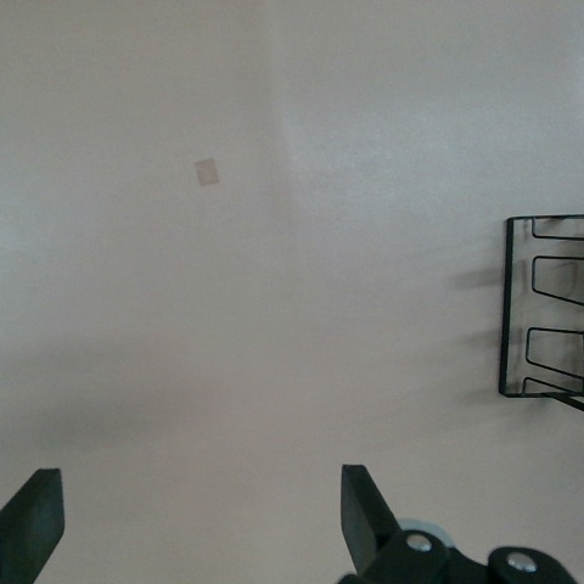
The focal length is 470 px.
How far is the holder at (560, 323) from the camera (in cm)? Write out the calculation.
True size ≈ 23.1 cm
Opposite edges: (557, 400), (564, 214)
Apparent size = sqrt((564 - 557)^2 + (400 - 214)^2) = 186 px
Distance from the camera = focal length * true size / apparent size = 470 * 23.1 / 186 = 58.4 cm
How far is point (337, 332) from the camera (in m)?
0.59
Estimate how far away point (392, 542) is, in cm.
10.6
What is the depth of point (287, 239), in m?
0.57
